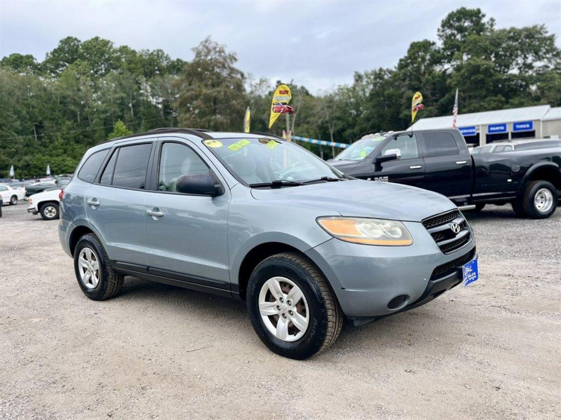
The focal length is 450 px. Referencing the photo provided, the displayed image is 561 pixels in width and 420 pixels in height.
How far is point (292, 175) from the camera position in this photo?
4.20 metres

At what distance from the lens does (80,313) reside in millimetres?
4816

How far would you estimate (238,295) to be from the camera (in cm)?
376

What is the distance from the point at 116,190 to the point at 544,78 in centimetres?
5839

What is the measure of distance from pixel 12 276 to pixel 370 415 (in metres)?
6.18

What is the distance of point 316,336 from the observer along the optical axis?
3203 mm

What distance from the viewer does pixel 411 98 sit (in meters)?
60.7

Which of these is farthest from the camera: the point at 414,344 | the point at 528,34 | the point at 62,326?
the point at 528,34

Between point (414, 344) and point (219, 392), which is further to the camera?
point (414, 344)

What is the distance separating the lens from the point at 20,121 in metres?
64.4

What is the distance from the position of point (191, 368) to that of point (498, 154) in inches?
302

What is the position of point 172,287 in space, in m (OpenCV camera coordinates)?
(-1.36, 0.98, 5.71)

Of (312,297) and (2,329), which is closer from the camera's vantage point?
(312,297)

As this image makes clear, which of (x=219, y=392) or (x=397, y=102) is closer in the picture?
(x=219, y=392)

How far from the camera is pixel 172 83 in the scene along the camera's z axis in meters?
57.3

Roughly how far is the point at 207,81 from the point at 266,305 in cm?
5416

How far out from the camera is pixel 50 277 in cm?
661

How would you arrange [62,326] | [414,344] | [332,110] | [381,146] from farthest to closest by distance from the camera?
1. [332,110]
2. [381,146]
3. [62,326]
4. [414,344]

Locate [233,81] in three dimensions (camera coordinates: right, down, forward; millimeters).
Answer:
(-5663, -15709, 55281)

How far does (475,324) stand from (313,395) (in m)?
1.87

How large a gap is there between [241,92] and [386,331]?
5504cm

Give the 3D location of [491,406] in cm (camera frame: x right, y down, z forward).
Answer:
(125, 116, 269)

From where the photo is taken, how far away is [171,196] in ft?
13.8
